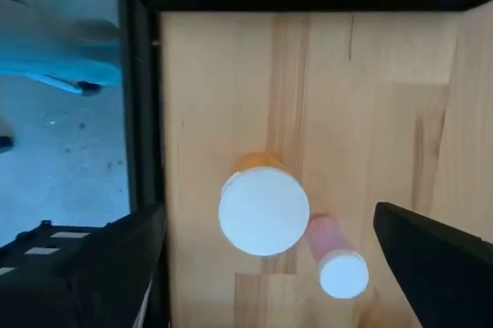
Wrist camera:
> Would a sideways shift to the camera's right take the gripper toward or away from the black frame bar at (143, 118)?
away from
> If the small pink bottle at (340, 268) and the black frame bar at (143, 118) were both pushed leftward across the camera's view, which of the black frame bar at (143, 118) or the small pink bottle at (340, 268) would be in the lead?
the black frame bar
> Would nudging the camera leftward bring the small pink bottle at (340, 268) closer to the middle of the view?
no
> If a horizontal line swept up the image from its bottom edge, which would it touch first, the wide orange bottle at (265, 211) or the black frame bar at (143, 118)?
the wide orange bottle
